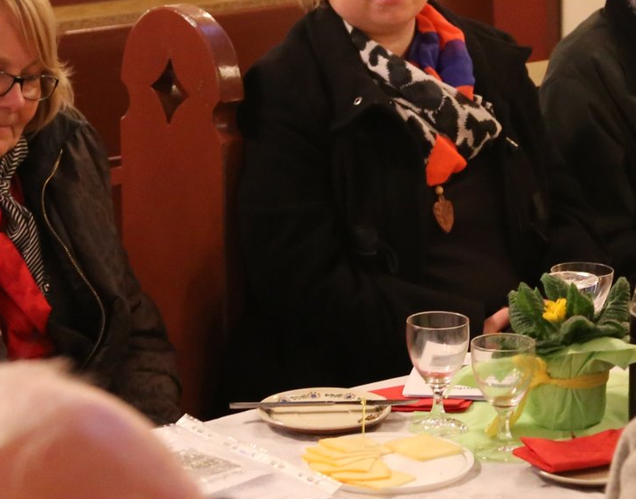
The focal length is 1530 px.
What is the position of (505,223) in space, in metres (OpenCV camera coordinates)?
(0.38, -0.05, 3.12)

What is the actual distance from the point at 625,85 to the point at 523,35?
1609 mm

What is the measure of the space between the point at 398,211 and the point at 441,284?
0.17m

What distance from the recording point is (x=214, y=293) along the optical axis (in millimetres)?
3104

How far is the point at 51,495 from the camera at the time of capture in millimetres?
945

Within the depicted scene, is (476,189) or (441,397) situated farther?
(476,189)

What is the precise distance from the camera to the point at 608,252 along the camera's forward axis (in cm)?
331

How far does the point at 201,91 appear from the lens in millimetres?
2984

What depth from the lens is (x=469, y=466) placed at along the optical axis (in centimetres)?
205

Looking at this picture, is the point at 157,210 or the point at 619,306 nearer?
the point at 619,306

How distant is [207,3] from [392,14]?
5.85 feet

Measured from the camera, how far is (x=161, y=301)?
128 inches

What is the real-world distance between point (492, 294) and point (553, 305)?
0.91 meters

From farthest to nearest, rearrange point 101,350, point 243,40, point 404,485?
point 243,40
point 101,350
point 404,485

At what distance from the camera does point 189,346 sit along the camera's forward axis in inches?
122

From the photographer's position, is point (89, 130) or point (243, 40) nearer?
point (89, 130)

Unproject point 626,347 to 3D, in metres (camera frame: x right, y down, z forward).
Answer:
(0.43, 0.13, 2.10)

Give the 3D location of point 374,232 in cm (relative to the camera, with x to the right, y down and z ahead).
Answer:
(11, -3, 296)

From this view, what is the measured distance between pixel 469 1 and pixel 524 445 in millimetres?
2975

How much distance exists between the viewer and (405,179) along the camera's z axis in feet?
9.74

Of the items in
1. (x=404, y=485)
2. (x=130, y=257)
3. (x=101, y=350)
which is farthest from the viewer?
(x=130, y=257)

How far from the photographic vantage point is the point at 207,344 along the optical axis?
309 centimetres

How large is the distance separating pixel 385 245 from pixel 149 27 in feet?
2.10
